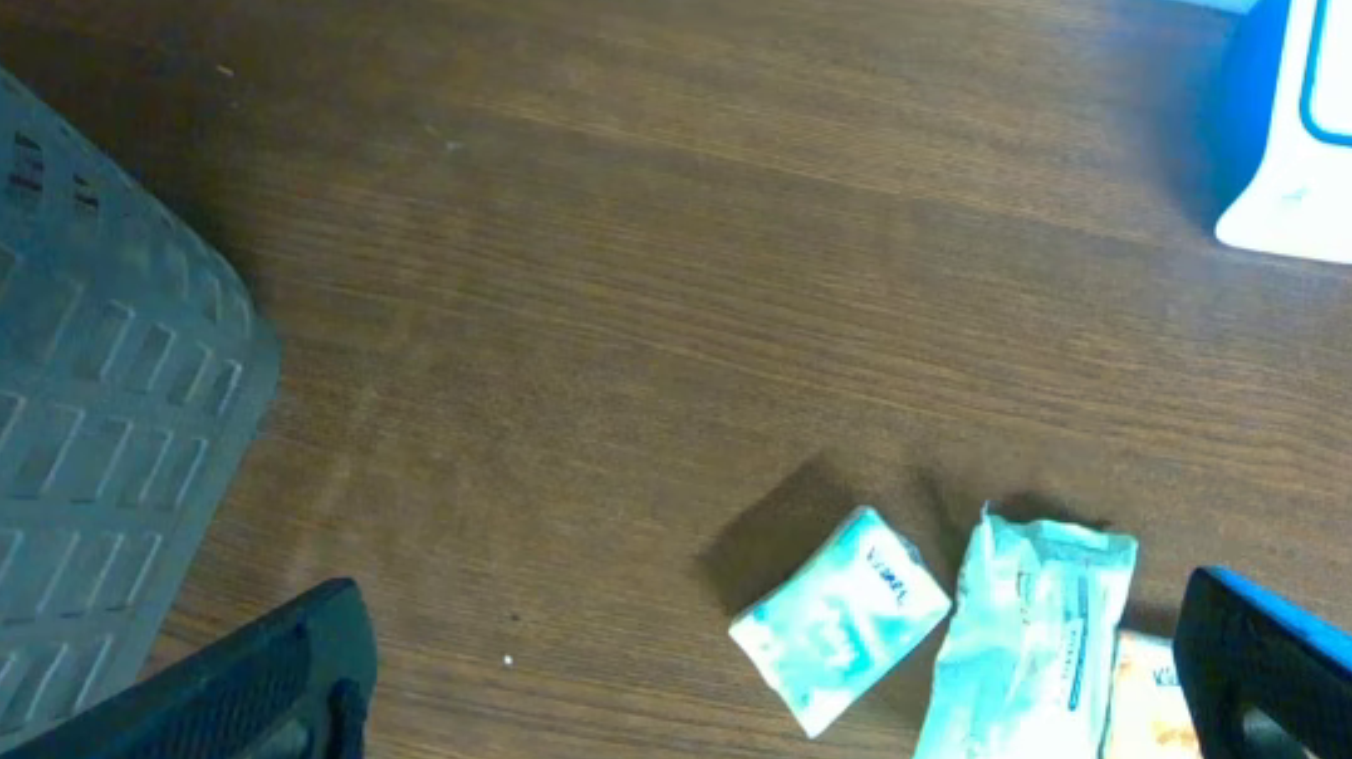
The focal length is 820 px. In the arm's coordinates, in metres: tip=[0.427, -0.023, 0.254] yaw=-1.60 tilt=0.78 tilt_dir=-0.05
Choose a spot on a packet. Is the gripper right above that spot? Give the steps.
Packet: at (833, 629)
Spot straight below the gripper: (761, 611)
Gap right in the picture ≈ 0.027 m
Gap up in the picture ≈ -0.006 m
Picture right, in the arm's axes = (cos(yaw), sin(yaw)) = (cos(-1.60), sin(-1.60)) = (-0.029, -1.000)
Picture up, in the arm's axes = (-sin(yaw), cos(yaw)) = (1.000, -0.029)
Move = gap right × picture right + gap up × picture up = 0.027 × (-0.029, -1.000) + (-0.006) × (1.000, -0.029) = (-0.007, -0.027) m
Goal = tip + move = (0.427, -0.023) + (-0.007, -0.027) = (0.420, -0.050) m
Distance to move = √((-0.007)² + (-0.027)²) = 0.028 m
Lined up (within 0.02 m)? 0.028 ≥ 0.02, so no
